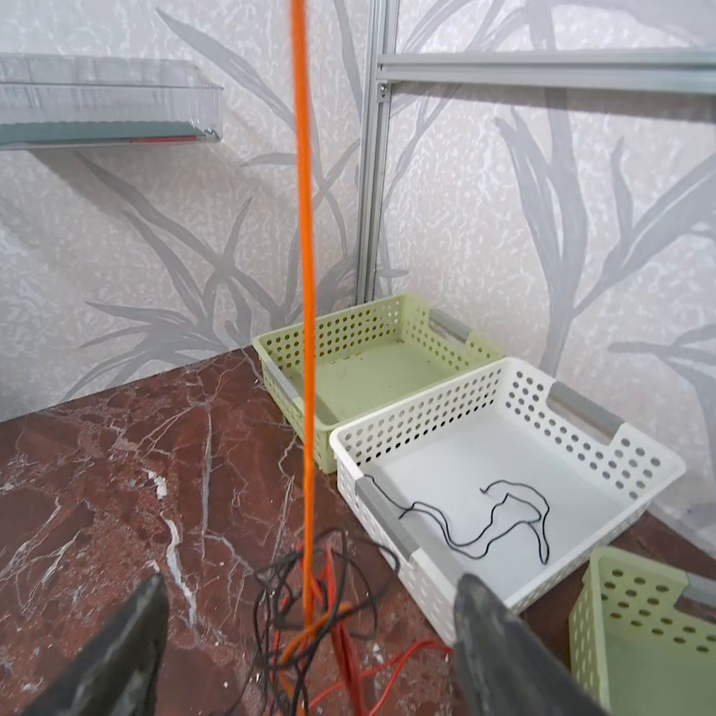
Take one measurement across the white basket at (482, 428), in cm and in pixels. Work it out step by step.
True size ≈ 22.3 cm
Edge pixels: (445, 383), (575, 568)
Size in pixels = sqrt((575 - 445)^2 + (568 - 383)^2) = 226 px
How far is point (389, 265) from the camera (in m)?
0.79
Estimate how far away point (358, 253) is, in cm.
82.1
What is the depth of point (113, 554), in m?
0.42
